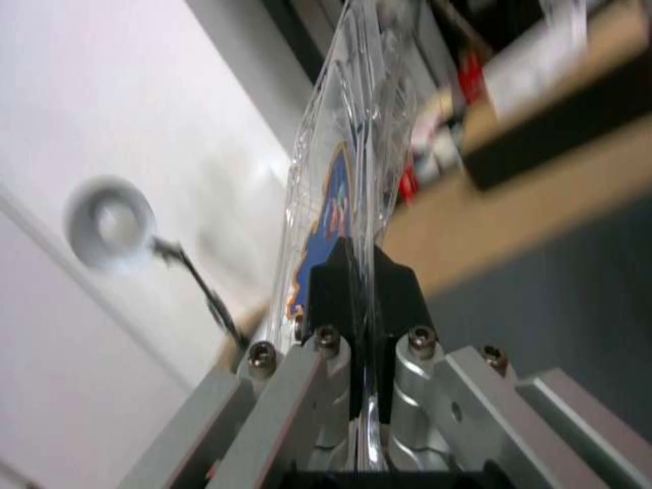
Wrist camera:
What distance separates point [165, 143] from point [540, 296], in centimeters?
That's roughly 74.8 cm.
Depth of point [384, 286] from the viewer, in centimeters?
Around 10.7 cm.
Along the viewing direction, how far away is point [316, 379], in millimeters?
Roughly 76 mm from the viewpoint.
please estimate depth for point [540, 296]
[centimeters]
Roughly 33.3 cm from the viewpoint.
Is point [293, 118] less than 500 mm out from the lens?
no
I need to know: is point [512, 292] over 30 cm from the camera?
yes
